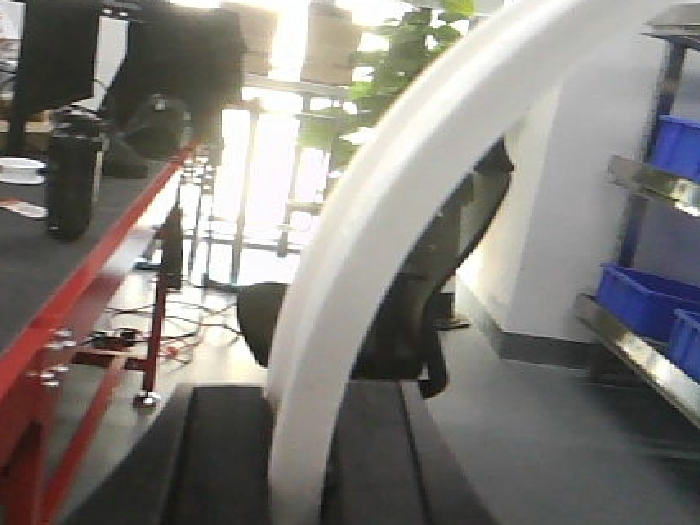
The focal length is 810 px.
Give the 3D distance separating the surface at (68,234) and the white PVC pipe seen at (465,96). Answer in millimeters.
1303 mm

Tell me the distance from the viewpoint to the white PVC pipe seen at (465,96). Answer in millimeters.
93 mm

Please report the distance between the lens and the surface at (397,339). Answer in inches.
81.8 in

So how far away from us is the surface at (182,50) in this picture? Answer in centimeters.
240.6 cm

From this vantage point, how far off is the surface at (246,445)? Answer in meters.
0.100 m

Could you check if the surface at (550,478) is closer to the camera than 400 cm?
yep

